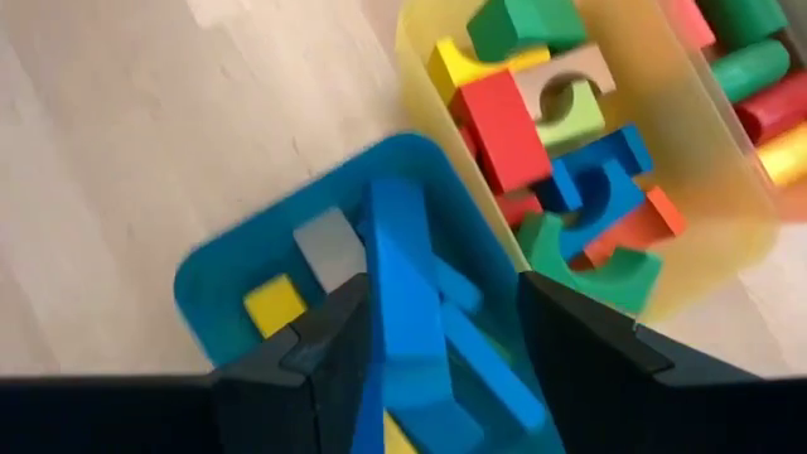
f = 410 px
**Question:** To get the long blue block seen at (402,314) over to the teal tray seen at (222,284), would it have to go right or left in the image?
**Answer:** Left.

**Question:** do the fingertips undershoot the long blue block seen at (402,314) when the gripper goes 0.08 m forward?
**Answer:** No.

